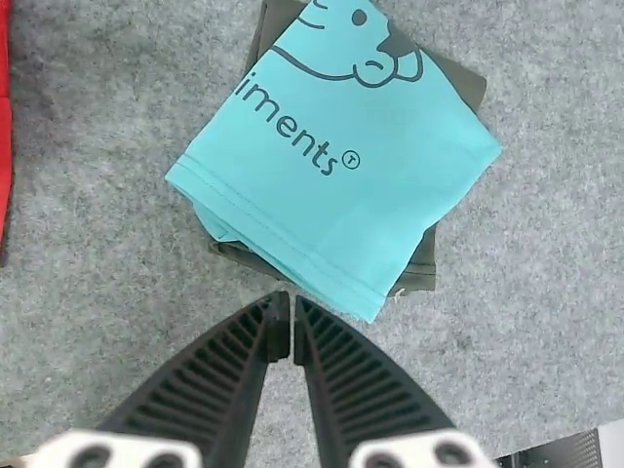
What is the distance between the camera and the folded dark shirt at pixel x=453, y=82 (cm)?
It's 29.7 centimetres away.
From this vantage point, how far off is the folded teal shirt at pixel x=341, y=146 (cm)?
26.7 centimetres or so.
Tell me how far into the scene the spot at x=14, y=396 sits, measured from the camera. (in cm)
Somewhere near 25.8 centimetres.
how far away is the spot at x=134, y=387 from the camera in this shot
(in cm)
The camera is 27.6 centimetres from the spot at x=134, y=387.
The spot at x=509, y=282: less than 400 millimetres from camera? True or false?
true
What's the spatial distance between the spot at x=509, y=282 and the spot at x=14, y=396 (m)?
0.346 metres or so.
